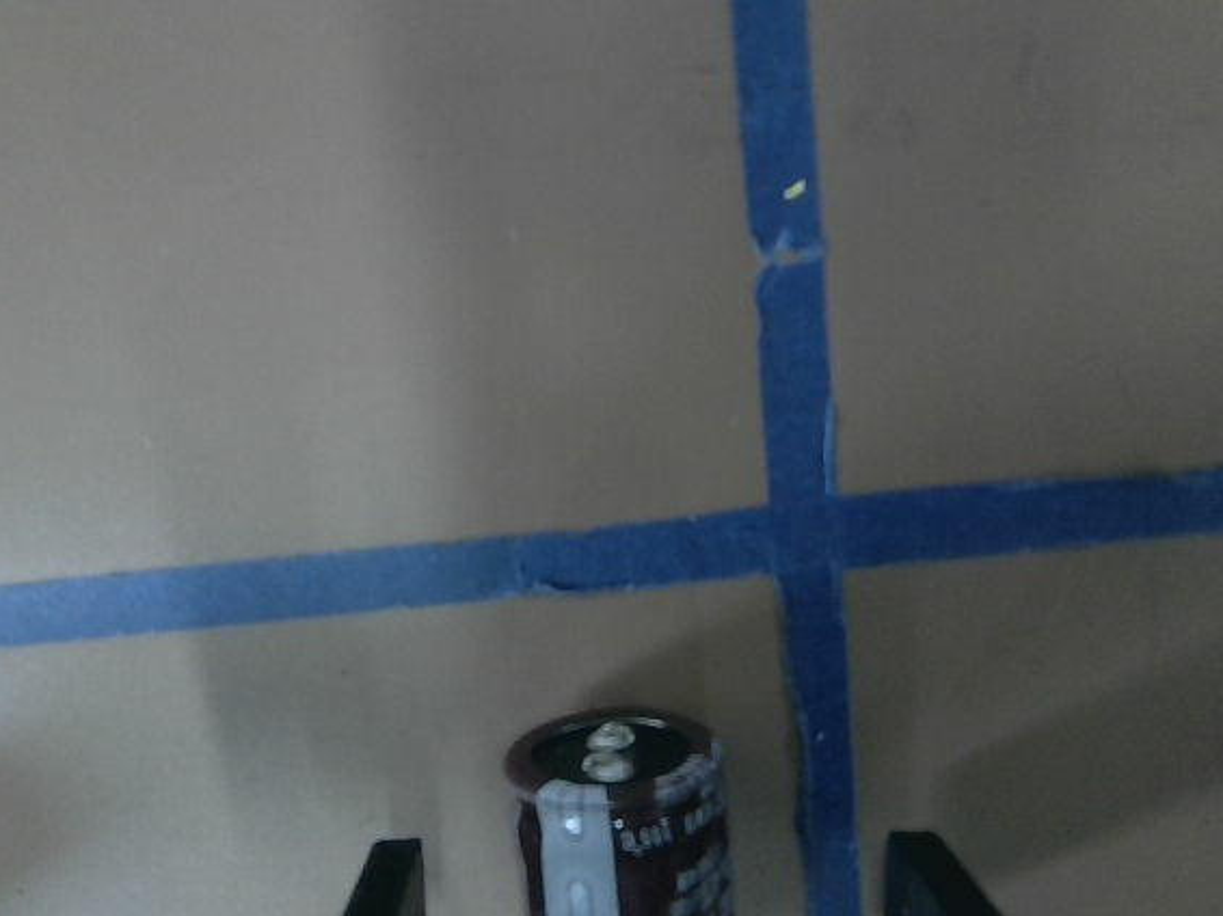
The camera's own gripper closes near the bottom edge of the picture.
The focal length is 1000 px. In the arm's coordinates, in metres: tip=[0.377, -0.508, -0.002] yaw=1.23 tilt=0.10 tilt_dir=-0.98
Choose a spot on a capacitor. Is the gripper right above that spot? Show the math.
Capacitor: at (621, 787)
Going straight down, the gripper lands at: (649, 880)
Error right in the image ≈ -0.004 m
Error up in the image ≈ 0.030 m
Image right, in the arm's axes = (cos(yaw), sin(yaw)) = (cos(1.23), sin(1.23)) = (0.334, 0.942)
Image up, in the arm's axes = (-sin(yaw), cos(yaw)) = (-0.942, 0.334)
Move = error right * image right + error up * image up = -0.004 * (0.334, 0.942) + 0.030 * (-0.942, 0.334) = (-0.030, 0.006) m
New position = tip + move = (0.377, -0.508) + (-0.030, 0.006) = (0.347, -0.502) m
Length of the move = sqrt((-0.030)^2 + 0.006^2) = 0.031 m
Lined up (within 0.02 m)? 0.031 >= 0.02, so no
